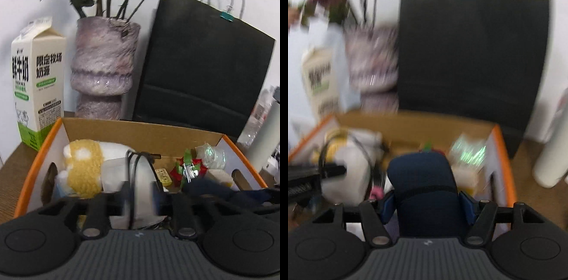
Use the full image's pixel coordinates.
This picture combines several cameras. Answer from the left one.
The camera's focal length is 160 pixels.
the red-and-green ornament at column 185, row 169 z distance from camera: 25.9 cm
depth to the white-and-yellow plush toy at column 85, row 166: 19.4 cm
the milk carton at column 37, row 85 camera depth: 20.1 cm
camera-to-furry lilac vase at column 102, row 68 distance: 25.9 cm
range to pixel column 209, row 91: 29.8 cm
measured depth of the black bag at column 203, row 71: 27.7 cm
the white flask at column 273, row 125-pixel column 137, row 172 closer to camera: Pixel column 137, row 172
